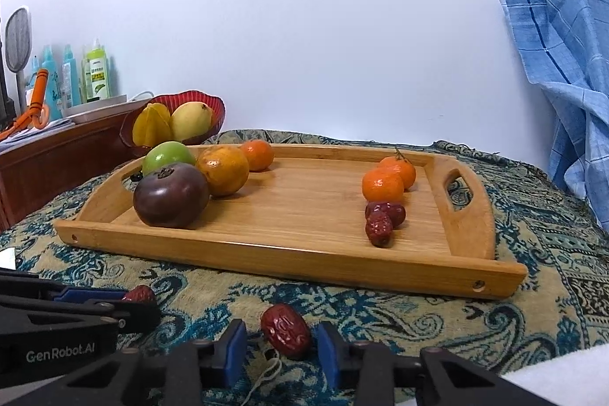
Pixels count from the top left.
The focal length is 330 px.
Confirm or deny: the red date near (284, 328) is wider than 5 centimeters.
no
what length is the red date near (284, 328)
3.0 centimeters
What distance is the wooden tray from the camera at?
26.1 centimeters
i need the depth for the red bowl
61.4 centimeters
